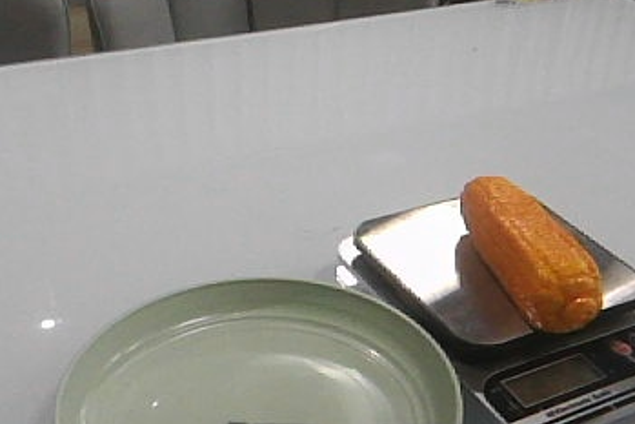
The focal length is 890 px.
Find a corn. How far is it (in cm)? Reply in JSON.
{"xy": [539, 262], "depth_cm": 46.8}
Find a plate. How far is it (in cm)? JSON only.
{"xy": [211, 357], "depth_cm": 49.6}
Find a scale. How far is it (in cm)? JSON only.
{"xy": [552, 386], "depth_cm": 46.5}
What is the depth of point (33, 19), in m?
1.021
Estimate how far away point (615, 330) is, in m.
0.506
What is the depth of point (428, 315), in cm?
49.1
